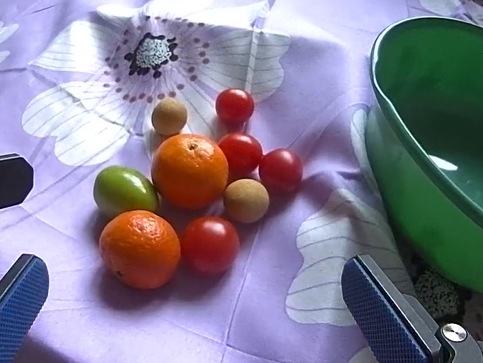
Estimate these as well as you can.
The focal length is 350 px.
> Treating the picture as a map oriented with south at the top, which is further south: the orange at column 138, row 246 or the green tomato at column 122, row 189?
the green tomato
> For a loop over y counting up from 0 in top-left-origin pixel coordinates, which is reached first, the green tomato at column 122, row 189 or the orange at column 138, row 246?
the green tomato
